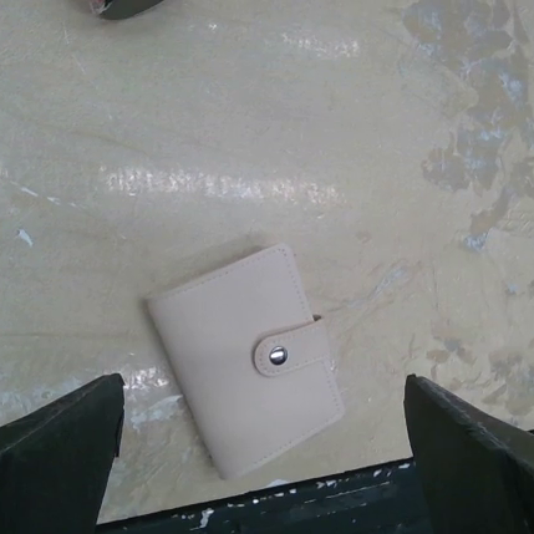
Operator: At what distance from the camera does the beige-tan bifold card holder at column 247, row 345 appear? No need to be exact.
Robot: 9 inches
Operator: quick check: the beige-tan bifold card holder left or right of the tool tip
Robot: left
